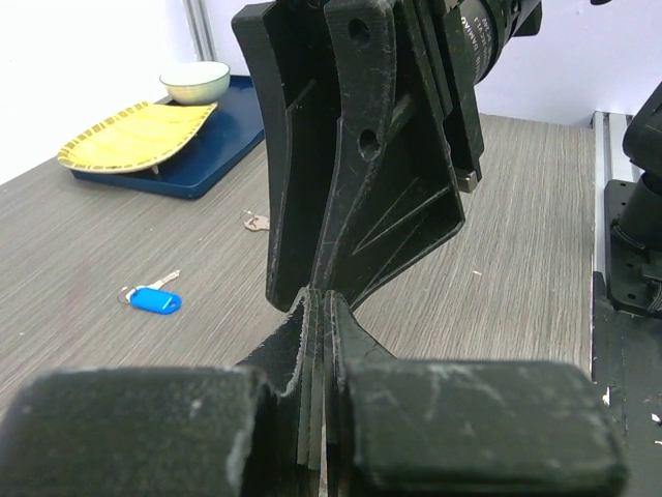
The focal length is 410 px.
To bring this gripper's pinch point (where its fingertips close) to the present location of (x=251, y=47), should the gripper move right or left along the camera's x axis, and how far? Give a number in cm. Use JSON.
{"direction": "left", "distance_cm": 2.6}

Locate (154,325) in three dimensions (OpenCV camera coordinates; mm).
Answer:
(-152, 64, 346)

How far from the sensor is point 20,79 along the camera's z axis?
0.558m

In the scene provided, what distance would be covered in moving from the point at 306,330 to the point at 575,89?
0.664 meters

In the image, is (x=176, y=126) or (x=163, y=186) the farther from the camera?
(x=176, y=126)

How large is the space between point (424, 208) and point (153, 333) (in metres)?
0.268

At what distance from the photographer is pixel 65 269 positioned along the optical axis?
1.326 ft

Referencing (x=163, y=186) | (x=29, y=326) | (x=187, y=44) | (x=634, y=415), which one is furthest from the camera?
(x=187, y=44)

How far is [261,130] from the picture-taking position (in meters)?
0.578

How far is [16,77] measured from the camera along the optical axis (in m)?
0.554

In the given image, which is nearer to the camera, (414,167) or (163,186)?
(414,167)

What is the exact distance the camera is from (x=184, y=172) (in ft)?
1.726

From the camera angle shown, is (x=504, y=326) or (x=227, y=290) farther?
(x=227, y=290)

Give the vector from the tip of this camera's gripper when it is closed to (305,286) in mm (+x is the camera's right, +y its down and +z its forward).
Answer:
(-9, -2, 37)

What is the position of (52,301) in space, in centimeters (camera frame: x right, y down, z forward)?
(-25.9, 4.7, 37.2)

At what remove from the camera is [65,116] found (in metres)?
0.625

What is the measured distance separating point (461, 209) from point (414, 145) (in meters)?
0.036

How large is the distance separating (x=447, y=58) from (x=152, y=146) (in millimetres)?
525

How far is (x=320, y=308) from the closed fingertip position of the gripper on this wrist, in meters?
0.023

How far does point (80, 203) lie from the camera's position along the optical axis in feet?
1.616

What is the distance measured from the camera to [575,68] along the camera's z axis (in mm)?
577

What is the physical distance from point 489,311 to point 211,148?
42.9 cm

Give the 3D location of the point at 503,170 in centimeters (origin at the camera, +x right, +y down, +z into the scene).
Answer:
(21.3, -10.0, 50.4)

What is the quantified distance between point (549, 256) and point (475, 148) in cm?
27.5

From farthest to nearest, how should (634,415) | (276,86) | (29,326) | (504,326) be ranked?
(29,326), (504,326), (634,415), (276,86)

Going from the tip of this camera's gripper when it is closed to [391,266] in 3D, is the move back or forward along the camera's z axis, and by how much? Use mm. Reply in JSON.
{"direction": "forward", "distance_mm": 24}

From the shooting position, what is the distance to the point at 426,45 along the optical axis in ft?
0.408
